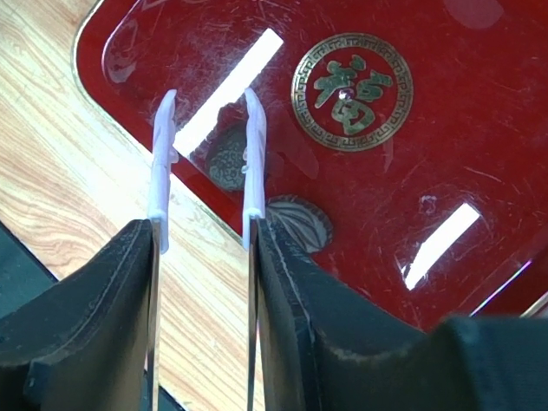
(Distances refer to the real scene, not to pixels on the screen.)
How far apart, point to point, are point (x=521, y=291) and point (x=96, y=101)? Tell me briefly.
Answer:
21.6 cm or so.
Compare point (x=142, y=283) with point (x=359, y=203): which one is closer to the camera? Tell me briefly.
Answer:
Point (x=142, y=283).
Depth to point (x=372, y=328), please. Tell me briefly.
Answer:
Approximately 8.0 cm.
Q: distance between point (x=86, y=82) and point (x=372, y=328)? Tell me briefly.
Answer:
About 23.3 cm apart.
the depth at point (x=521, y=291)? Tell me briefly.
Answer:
26.4 cm, roughly.
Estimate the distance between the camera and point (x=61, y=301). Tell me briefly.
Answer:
About 8.7 cm from the camera.
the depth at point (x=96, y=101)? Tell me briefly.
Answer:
About 26.8 cm from the camera.
